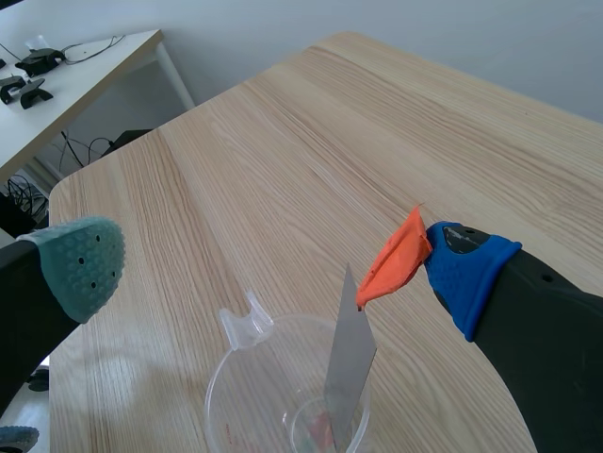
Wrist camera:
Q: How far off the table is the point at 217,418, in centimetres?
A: It's 8.4 centimetres up.
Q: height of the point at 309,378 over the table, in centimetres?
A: It's 1.7 centimetres up.
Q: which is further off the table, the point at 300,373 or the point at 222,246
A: It's the point at 300,373.
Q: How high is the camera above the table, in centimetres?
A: The camera is at 28.9 centimetres.
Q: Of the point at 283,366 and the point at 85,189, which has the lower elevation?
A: The point at 85,189 is lower.
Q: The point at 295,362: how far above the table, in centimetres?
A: Its height is 3.8 centimetres.
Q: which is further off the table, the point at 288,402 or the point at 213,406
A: The point at 213,406 is higher.
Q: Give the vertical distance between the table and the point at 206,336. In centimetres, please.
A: It's 0.0 centimetres up.
